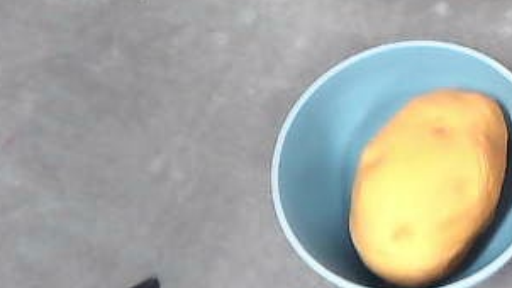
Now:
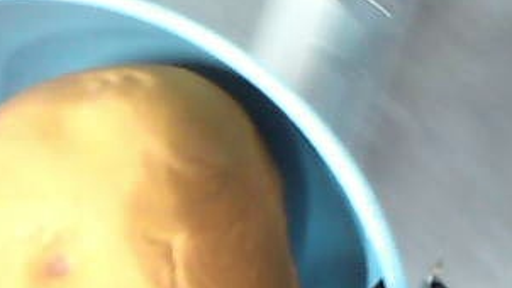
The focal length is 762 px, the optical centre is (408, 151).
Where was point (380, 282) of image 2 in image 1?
moved
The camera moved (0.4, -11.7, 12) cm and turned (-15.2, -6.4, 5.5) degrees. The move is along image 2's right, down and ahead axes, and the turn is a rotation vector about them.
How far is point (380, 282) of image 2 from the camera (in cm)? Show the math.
Same point in image 1: it moved, so can't triangulate
Depth ≈ 12.7 cm
